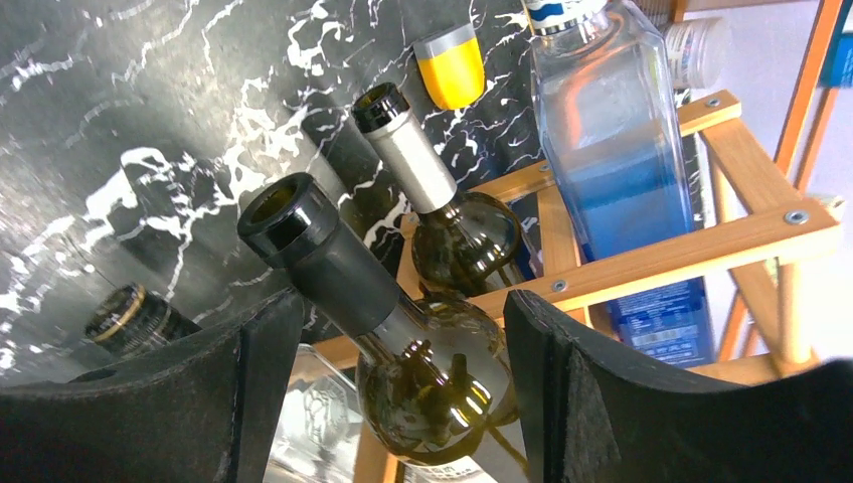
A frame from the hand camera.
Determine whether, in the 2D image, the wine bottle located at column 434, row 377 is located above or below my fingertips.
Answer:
Below
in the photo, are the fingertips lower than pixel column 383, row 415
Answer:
No
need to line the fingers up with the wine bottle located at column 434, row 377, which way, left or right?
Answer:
Right
